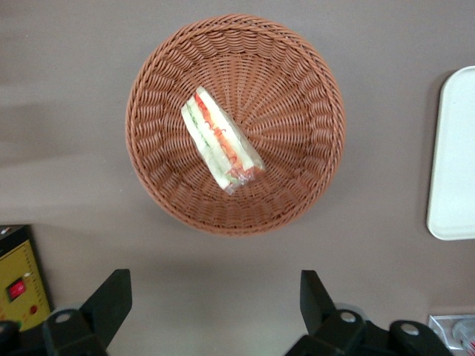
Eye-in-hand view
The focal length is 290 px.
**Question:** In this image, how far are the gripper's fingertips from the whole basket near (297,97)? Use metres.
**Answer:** 0.311 metres, roughly.

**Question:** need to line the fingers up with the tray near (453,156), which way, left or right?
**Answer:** I'd say right.

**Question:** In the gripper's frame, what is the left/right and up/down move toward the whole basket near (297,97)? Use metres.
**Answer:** Move the gripper 0.095 metres right and 0.129 metres up.

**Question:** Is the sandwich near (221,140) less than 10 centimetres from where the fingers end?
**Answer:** nope

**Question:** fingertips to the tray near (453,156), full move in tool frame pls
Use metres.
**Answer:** In the end effector's own frame, reaching the tray near (453,156) takes a move of 0.340 metres right, 0.045 metres up and 0.282 metres forward.

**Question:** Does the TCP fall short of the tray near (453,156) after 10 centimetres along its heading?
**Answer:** yep

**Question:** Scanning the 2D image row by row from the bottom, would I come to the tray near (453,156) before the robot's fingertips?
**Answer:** Nope.

